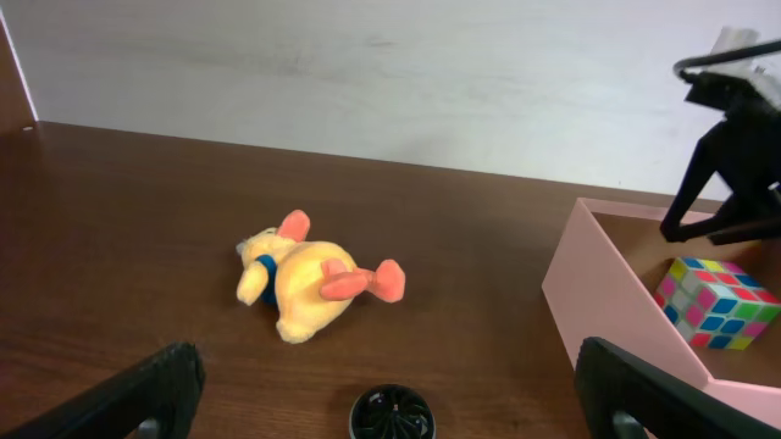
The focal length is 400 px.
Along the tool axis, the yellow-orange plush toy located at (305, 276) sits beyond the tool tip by 17.5cm.
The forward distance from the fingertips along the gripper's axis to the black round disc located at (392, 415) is 9.2cm.
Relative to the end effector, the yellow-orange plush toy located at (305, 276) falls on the left.
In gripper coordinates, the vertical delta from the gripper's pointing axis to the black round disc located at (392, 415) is 13.9cm down.
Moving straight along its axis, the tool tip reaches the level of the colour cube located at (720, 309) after 18.6cm.
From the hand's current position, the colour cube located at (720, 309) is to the right.
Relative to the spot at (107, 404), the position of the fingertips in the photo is higher.
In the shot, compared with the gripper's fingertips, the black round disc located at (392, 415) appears lower.
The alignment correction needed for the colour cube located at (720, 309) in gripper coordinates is 27.2cm right and 13.4cm down.
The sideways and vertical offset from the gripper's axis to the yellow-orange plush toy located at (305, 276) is 6.1cm left and 9.4cm down.
